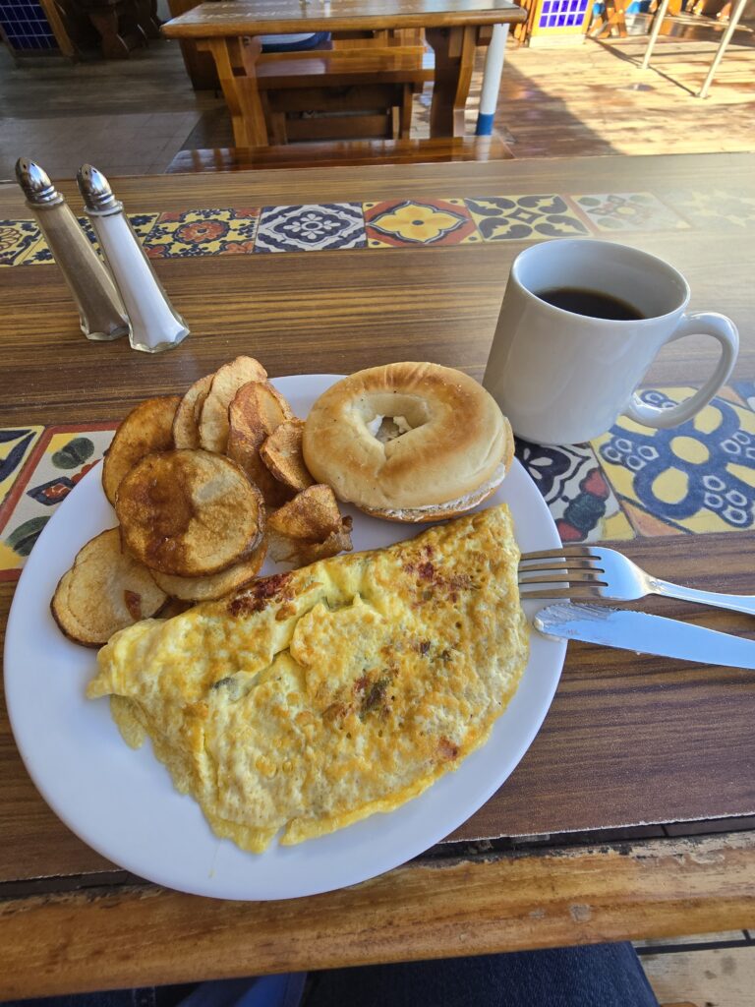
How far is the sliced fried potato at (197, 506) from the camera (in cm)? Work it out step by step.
Edges: (115, 513), (264, 513)
Physical size ≈ 7.0 cm
Apparent size = 264 - 115 = 149 px
Focal length ≈ 590 px
Distance from the camera = focal length · physical size / apparent size = 590 · 7.0 / 149 = 27.7 cm
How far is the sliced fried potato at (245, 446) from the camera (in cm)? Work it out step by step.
Edges: (268, 382), (266, 505)
Physical size ≈ 6.5 cm
Apparent size = √((268 - 266)² + (505 - 382)²) = 123 px
Distance from the camera = focal length · physical size / apparent size = 590 · 6.5 / 123 = 31.2 cm
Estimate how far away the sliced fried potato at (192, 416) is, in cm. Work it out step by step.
Edges: (200, 379), (185, 449)
Physical size ≈ 3.9 cm
Apparent size = √((200 - 185)² + (449 - 379)²) = 72 px
Distance from the camera = focal length · physical size / apparent size = 590 · 3.9 / 72 = 32.0 cm
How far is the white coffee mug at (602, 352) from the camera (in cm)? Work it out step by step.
Edges: (491, 344), (738, 344)
Physical size ≈ 13.5 cm
Apparent size = 738 - 491 = 247 px
Distance from the camera = focal length · physical size / apparent size = 590 · 13.5 / 247 = 32.2 cm
